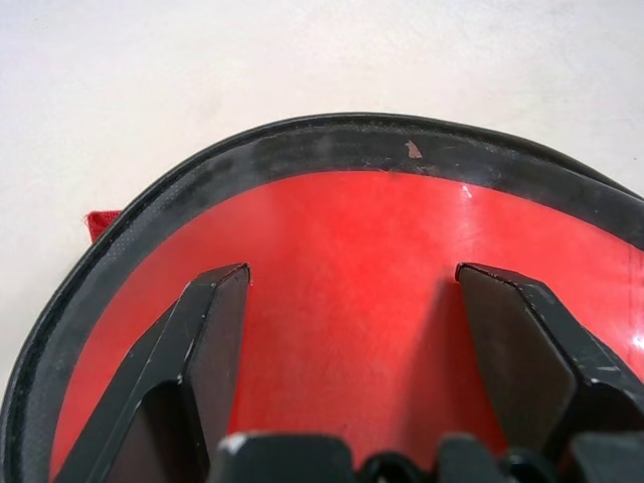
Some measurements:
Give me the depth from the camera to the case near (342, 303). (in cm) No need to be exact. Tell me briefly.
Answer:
Around 11 cm.
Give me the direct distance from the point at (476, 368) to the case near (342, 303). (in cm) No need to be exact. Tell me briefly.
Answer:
Around 4 cm, point to point.
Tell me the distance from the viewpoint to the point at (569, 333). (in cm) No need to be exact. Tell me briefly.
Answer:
Around 7 cm.
